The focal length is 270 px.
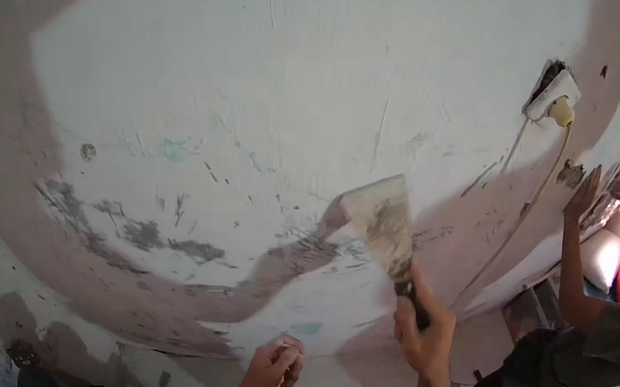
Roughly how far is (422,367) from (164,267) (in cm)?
41.7

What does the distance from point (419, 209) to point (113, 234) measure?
44.9 cm

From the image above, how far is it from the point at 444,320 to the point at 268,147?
0.26 m

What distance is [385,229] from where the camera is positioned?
28.9 cm

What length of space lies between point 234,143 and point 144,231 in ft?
0.69

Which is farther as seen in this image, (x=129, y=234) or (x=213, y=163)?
(x=129, y=234)

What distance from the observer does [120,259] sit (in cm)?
37.3

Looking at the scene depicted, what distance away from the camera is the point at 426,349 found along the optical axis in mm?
253

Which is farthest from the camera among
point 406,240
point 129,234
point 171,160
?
point 129,234

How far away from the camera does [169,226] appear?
312 mm

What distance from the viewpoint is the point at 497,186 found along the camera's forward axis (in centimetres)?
33.4

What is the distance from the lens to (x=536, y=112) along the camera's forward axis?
0.22 metres

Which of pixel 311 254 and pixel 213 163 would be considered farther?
pixel 311 254

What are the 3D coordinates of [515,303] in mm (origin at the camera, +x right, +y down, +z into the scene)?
(1312, 779, 1256)

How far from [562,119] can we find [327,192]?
30.6 centimetres

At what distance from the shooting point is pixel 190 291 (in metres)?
0.48

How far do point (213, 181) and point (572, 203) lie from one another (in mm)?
743

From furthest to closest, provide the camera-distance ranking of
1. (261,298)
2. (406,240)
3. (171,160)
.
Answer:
(261,298)
(406,240)
(171,160)

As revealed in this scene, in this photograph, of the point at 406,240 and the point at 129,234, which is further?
the point at 129,234

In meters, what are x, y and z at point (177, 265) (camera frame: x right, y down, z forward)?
(-0.222, 0.125, 0.396)

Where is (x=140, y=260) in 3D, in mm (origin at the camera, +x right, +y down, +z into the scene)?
(-292, 123, 382)

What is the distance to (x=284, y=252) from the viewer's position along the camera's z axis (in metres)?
0.38

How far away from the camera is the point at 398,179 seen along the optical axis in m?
0.28
